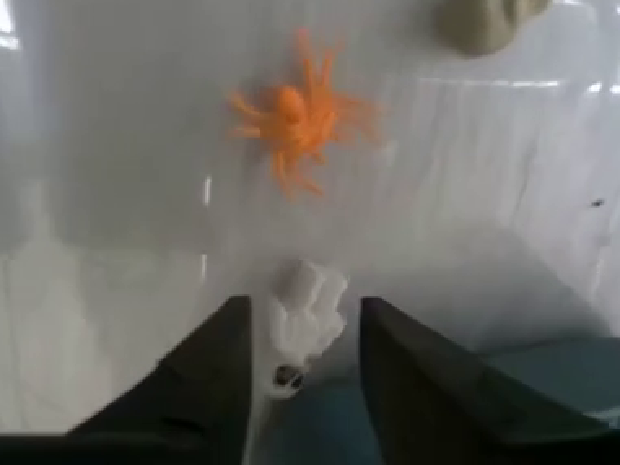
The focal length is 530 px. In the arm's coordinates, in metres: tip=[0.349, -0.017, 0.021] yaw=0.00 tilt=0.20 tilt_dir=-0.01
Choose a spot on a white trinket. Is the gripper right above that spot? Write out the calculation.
White trinket: at (303, 309)
Going straight down, the gripper lands at: (288, 277)
Offset right in the picture ≈ 0.003 m
Offset up in the picture ≈ -0.009 m
Picture right, in the arm's axes = (cos(yaw), sin(yaw)) = (cos(0.00), sin(0.00)) = (1.000, 0.000)
Picture up, in the arm's axes = (-sin(yaw), cos(yaw)) = (0.000, 1.000)
Move = offset right * picture right + offset up * picture up = 0.003 * (1.000, 0.000) + (-0.009) * (0.000, 1.000) = (0.003, -0.009) m
Target = tip + move = (0.349, -0.017) + (0.003, -0.009) = (0.352, -0.026) m
Distance to move = sqrt(0.003^2 + (-0.009)^2) = 0.009 m
Lined up (within 0.02 m)? 0.009 < 0.02, so yes
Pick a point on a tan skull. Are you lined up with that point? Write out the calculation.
Tan skull: at (490, 8)
Going straight down, the gripper lands at: (288, 277)
Offset right in the picture ≈ 0.039 m
Offset up in the picture ≈ 0.062 m
Picture right, in the arm's axes = (cos(yaw), sin(yaw)) = (cos(0.00), sin(0.00)) = (1.000, 0.000)
Picture up, in the arm's axes = (-sin(yaw), cos(yaw)) = (0.000, 1.000)
Move = offset right * picture right + offset up * picture up = 0.039 * (1.000, 0.000) + 0.062 * (0.000, 1.000) = (0.039, 0.062) m
Target = tip + move = (0.349, -0.017) + (0.039, 0.062) = (0.388, 0.045) m
Distance to move = sqrt(0.039^2 + 0.062^2) = 0.073 m
Lined up (within 0.02 m)? 0.073 >= 0.02, so no
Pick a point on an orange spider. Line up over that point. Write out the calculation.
Orange spider: at (296, 119)
Going straight down, the gripper lands at: (288, 277)
Offset right in the picture ≈ 0.000 m
Offset up in the picture ≈ 0.039 m
Picture right, in the arm's axes = (cos(yaw), sin(yaw)) = (cos(0.00), sin(0.00)) = (1.000, 0.000)
Picture up, in the arm's axes = (-sin(yaw), cos(yaw)) = (0.000, 1.000)
Move = offset right * picture right + offset up * picture up = 0.000 * (1.000, 0.000) + 0.039 * (0.000, 1.000) = (0.000, 0.039) m
Target = tip + move = (0.349, -0.017) + (0.000, 0.039) = (0.349, 0.022) m
Distance to move = sqrt(0.000^2 + 0.039^2) = 0.039 m
Lined up before moving (within 0.02 m)? 0.039 >= 0.02, so no
